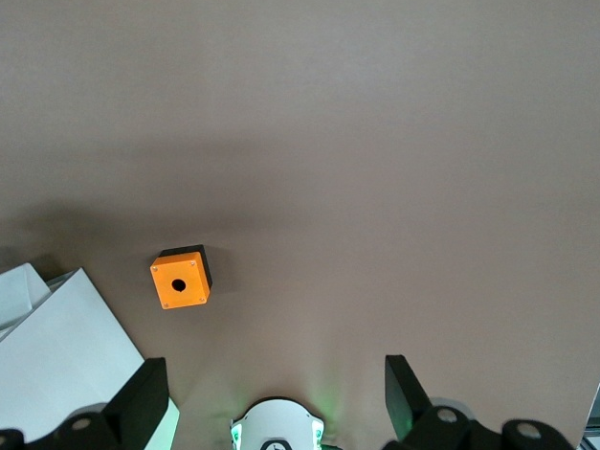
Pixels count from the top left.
* **closer one (pixel x=253, y=78, pixel x=288, y=401):** pixel x=253, y=78
* **pixel x=556, y=79 camera depth (millimeters):** 556
* **range to pixel x=288, y=229 (millimeters):** 620
* **camera depth of pixel x=27, y=94 (millimeters):** 533
* **3D dist pixel x=556, y=79 to pixel x=180, y=150 (millimeters):** 583
